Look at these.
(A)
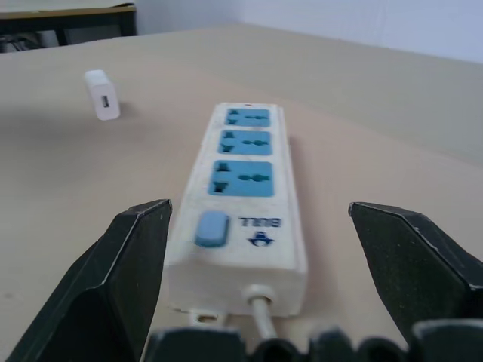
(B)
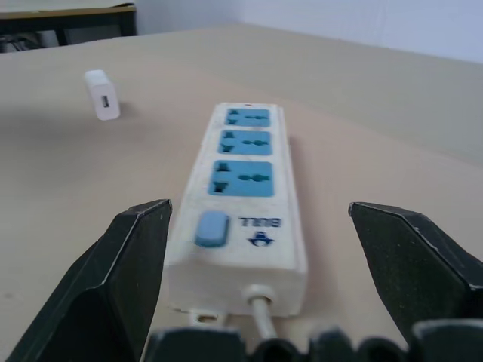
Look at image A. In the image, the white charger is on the left.
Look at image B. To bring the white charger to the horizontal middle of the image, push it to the right.
